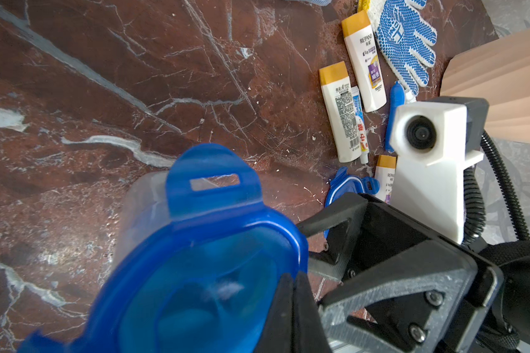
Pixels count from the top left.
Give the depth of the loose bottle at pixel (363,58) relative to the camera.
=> The distance from the camera to the loose bottle at pixel (363,58) is 0.277 metres.
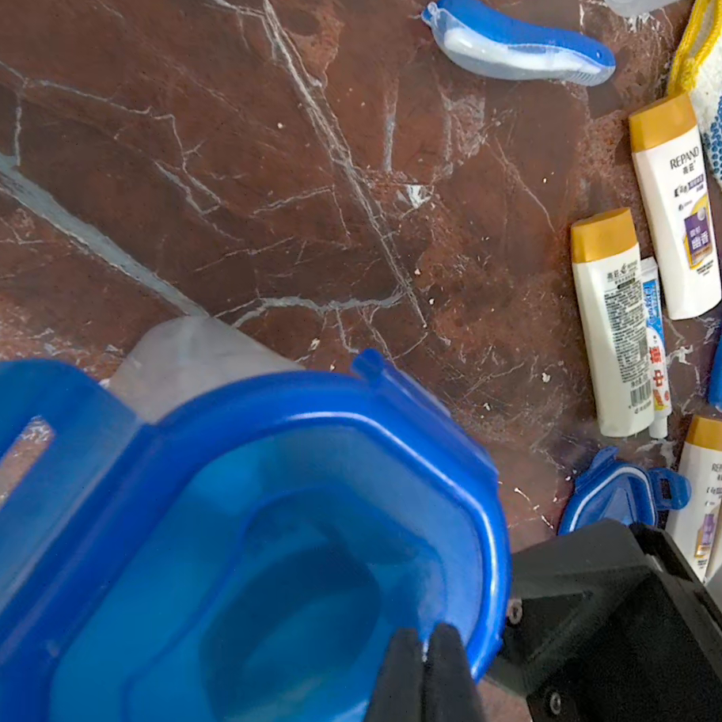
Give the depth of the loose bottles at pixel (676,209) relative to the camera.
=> The distance from the camera to the loose bottles at pixel (676,209) is 0.301 metres.
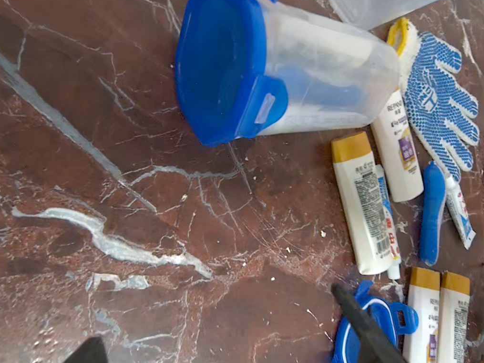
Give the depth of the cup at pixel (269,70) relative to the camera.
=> The distance from the camera to the cup at pixel (269,70) is 0.159 metres.
